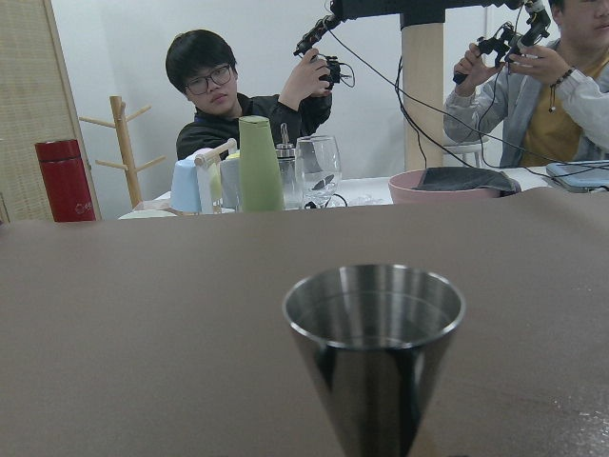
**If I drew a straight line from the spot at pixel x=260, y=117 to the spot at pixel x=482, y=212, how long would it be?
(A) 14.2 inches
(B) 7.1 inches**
(A)

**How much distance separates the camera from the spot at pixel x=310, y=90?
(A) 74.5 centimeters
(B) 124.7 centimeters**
(B)

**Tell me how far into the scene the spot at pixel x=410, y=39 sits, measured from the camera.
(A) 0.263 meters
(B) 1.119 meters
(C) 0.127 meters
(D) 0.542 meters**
(B)

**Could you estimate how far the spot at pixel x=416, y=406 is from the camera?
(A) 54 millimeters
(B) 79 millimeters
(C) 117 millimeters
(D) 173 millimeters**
(C)

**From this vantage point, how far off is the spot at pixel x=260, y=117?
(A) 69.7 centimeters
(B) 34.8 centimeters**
(A)

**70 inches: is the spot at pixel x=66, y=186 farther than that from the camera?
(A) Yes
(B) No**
(B)

